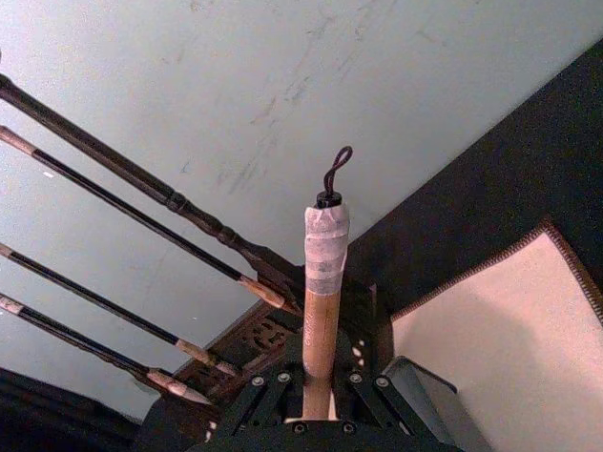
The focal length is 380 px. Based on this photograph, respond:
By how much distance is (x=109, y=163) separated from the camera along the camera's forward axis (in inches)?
9.17

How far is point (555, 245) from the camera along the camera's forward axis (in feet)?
0.749

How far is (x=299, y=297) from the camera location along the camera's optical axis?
271 mm

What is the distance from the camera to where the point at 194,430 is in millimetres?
416

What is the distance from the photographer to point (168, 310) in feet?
2.095

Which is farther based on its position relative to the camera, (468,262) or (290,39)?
(290,39)

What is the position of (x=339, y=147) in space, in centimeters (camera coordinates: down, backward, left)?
(-8.4, -39.9, -4.0)

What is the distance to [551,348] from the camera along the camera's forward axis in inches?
7.83

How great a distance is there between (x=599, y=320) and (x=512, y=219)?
9.9cm

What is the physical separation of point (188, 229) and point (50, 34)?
0.258m

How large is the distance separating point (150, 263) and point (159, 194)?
35.8cm

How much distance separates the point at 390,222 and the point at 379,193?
0.121 ft

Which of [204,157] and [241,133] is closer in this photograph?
[241,133]

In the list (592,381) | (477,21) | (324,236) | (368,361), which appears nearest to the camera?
(324,236)

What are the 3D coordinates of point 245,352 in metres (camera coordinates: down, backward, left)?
(0.119, -0.353, 0.053)

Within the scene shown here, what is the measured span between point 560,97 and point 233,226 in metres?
0.369

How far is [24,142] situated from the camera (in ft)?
0.737

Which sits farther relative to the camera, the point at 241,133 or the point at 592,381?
the point at 241,133

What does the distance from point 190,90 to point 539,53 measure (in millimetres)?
322

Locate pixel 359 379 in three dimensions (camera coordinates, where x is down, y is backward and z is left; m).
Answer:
(0.055, -0.134, -0.021)

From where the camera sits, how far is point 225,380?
1.277ft

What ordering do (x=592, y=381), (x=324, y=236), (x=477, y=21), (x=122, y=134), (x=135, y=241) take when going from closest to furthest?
(x=324, y=236), (x=592, y=381), (x=477, y=21), (x=122, y=134), (x=135, y=241)

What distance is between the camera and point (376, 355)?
0.284m
